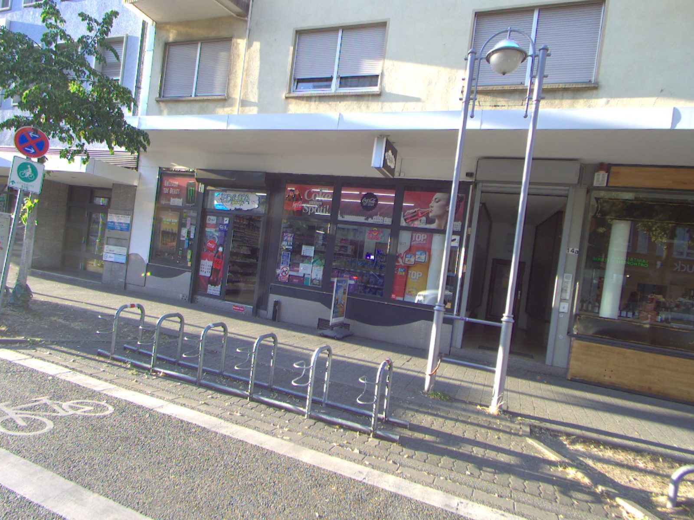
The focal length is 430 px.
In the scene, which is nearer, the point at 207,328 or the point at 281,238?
the point at 207,328

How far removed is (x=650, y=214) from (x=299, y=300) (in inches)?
262

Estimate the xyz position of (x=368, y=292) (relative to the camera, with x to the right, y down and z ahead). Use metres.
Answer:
(0.50, 0.75, 10.17)

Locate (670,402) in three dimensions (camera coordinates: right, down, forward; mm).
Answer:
(5128, 2184, 6933)

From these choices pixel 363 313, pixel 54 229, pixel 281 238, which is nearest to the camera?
pixel 363 313

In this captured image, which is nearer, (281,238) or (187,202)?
(281,238)

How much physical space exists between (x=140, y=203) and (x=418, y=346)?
818 cm

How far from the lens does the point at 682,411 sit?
6.60 m

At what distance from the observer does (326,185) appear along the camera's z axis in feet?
30.8

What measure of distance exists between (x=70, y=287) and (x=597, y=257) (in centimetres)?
1370

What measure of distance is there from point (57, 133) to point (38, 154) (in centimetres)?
44

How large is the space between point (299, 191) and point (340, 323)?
303 centimetres

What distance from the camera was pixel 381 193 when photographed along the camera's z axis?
29.4 feet

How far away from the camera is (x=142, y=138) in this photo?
690cm

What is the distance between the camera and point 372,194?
8995 millimetres

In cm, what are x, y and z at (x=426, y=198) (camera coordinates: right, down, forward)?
(157, -118, 862)

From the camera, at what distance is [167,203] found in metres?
11.1

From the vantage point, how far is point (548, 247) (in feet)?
35.7

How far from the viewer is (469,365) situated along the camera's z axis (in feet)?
25.1

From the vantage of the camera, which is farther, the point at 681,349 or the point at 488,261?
the point at 488,261

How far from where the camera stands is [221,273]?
10.3 metres

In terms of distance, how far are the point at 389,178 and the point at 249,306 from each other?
4375mm

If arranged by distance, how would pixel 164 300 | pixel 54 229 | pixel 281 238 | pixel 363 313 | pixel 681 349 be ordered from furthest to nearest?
pixel 54 229, pixel 164 300, pixel 281 238, pixel 363 313, pixel 681 349
